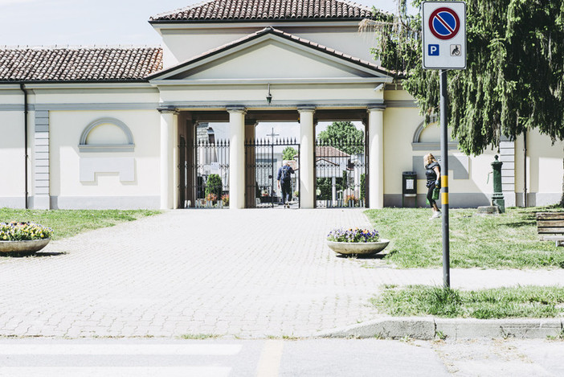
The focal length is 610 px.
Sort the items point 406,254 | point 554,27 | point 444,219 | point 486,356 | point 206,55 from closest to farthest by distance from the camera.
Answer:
point 486,356
point 444,219
point 406,254
point 554,27
point 206,55

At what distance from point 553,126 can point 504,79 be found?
226cm

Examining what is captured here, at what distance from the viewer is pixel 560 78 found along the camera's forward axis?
14.5 metres

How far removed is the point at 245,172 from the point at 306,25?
737cm

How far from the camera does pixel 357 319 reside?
20.5ft

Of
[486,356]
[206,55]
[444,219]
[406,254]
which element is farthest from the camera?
[206,55]

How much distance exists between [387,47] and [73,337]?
44.1ft

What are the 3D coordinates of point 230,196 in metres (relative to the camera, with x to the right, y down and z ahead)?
(-2.17, 0.34, 25.38)

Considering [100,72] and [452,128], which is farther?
[100,72]

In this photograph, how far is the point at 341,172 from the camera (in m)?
40.7

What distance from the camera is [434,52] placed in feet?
22.2

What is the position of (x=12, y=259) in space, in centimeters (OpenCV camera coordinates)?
(-532, 139, 1197)

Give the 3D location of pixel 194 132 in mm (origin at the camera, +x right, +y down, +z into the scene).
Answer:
(-4385, -2829, 30516)

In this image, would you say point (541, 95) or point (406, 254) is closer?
point (406, 254)

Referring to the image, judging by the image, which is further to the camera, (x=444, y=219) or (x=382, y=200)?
(x=382, y=200)

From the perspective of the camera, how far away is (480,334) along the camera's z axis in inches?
229

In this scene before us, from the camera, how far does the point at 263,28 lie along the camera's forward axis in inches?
1089

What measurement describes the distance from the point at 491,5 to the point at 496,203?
8.68 meters

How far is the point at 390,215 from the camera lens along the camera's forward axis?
67.2 ft

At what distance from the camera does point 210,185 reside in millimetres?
34812

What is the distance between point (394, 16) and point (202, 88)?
11.2 meters

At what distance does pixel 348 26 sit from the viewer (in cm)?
2752

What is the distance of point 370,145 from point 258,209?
5432mm
